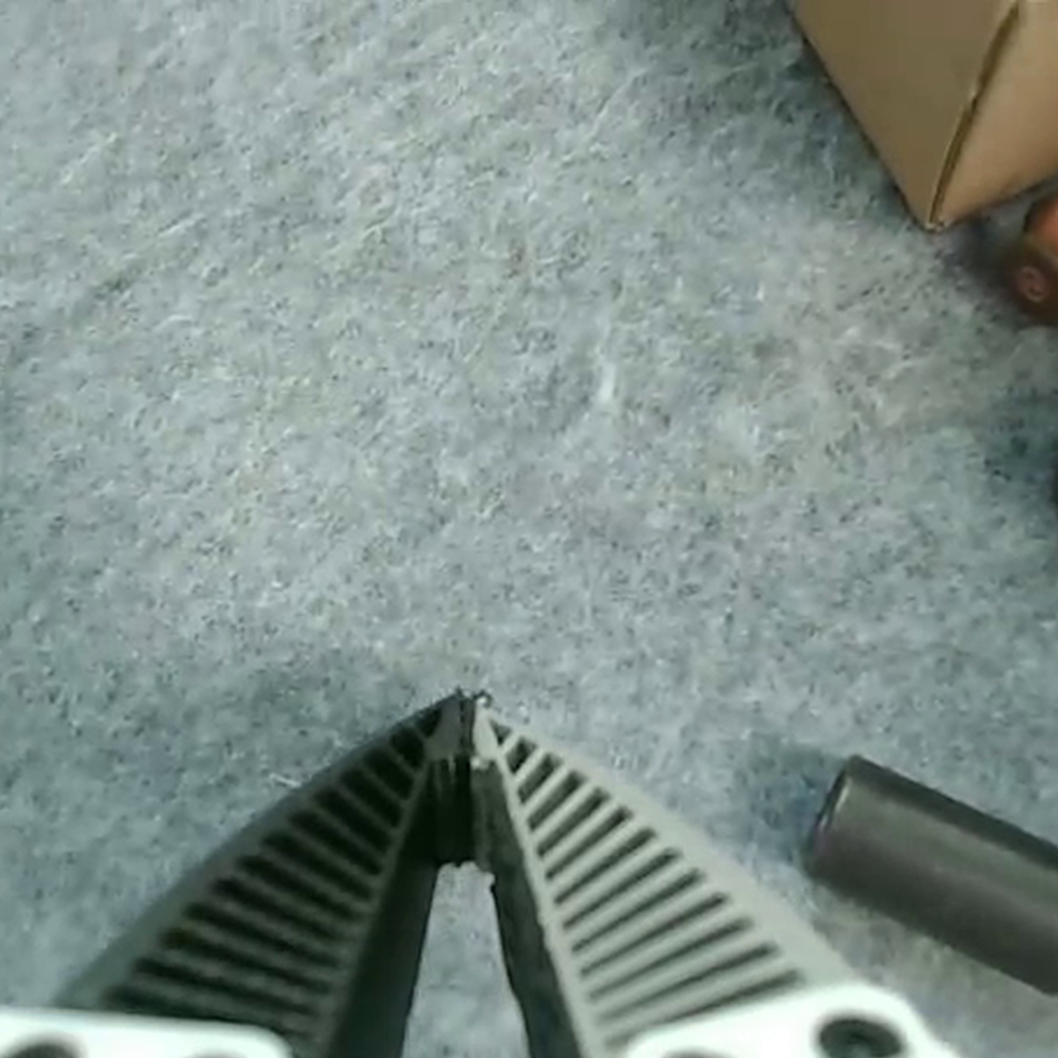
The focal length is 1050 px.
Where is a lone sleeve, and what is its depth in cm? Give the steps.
Position in the image: (959, 875)
Endpoints: (932, 936), (988, 815)
Size in pixels = sqrt((988 - 932)**2 + (936 - 815)**2) = 133 px
Actual size ~ 1.7 cm
Distance from the camera = focal length * actual size / size in pixels = 1050 * 1.7 / 133 = 13.4 cm
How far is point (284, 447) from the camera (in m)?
0.18
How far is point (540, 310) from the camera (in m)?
0.17
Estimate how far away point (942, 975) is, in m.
0.14
